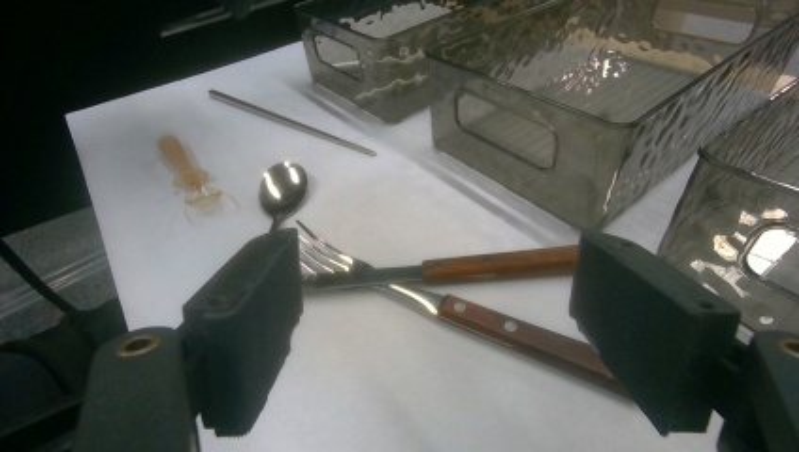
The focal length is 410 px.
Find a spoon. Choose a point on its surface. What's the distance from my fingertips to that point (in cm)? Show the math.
Where the fingertips would meet: pixel (431, 250), depth ≈ 11.2 cm
Spoon: pixel (283, 183), depth ≈ 30.1 cm
Ahead = object depth - fingertip depth = 30.1 - 11.2 = 18.9 cm
Right of the fingertips ≈ -9.3 cm
Down from the fingertips ≈ -3.8 cm
Distance = sqrt(ahead^2 + right^2 + down^2) = sqrt(18.9^2 + (-9.3)^2 + (-3.8)^2) = 21.4 cm
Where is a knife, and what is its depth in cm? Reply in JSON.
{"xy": [545, 260], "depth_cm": 22.5}
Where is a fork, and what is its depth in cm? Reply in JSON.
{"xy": [545, 345], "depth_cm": 18.9}
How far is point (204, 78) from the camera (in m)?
0.49
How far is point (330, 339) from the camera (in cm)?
21.4
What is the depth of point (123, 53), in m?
1.03
